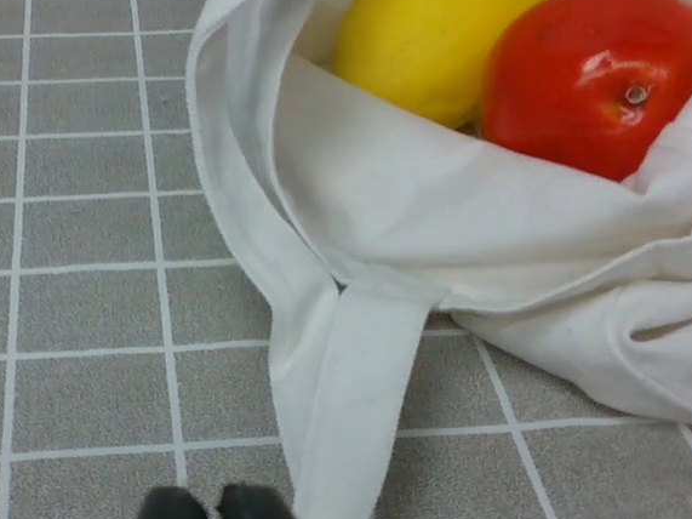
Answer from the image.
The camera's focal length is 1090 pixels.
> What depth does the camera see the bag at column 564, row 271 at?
31.2 cm
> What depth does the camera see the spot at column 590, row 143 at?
33.4 cm
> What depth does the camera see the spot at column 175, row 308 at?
33.4 cm
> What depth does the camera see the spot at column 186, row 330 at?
32.7 cm
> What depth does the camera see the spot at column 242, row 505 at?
10.7 cm
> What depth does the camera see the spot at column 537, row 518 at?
29.0 cm
